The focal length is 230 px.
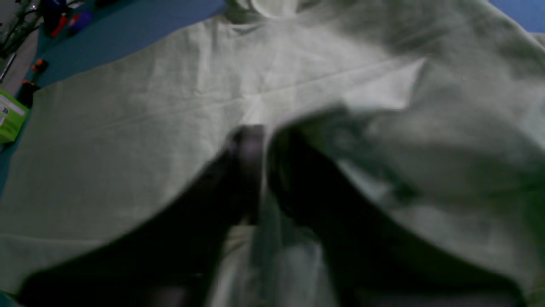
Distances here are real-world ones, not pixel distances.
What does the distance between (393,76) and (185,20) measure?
304 mm

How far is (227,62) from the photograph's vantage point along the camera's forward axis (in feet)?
0.828

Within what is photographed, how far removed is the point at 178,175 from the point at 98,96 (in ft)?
0.761

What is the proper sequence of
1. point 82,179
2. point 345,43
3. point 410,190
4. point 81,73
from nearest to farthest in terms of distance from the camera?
1. point 410,190
2. point 345,43
3. point 82,179
4. point 81,73

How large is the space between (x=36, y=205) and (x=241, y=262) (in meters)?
0.320

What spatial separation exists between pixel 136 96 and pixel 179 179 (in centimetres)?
15.6

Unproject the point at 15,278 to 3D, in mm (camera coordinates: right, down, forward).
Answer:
(-287, 139, 253)

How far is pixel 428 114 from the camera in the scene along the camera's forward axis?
136 millimetres

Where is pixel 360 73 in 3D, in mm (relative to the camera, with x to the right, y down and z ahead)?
(70, -64, 186)

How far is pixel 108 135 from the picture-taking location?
29.0cm

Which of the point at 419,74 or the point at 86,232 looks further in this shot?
the point at 86,232

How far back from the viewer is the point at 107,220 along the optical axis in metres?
0.232

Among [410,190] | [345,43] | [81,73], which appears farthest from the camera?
[81,73]

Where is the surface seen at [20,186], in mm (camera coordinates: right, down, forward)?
(-368, 47, 334)

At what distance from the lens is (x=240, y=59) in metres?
0.246

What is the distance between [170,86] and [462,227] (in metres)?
0.296

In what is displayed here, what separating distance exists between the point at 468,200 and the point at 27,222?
0.449 m

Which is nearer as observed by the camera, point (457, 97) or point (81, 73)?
point (457, 97)

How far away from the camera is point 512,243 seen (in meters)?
0.115

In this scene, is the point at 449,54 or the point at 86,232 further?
the point at 86,232

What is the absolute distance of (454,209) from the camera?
4.99 inches

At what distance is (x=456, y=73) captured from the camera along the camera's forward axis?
15.4 cm

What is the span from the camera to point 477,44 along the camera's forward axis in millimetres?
150
